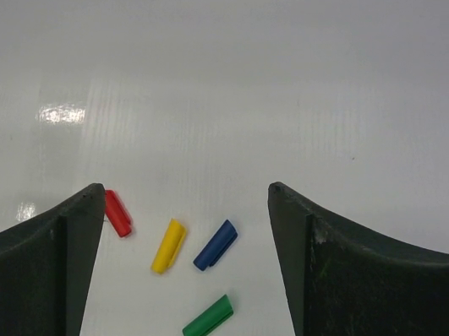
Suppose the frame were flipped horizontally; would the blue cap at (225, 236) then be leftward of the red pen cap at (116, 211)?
Yes
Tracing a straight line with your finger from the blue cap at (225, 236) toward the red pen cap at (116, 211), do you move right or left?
Left
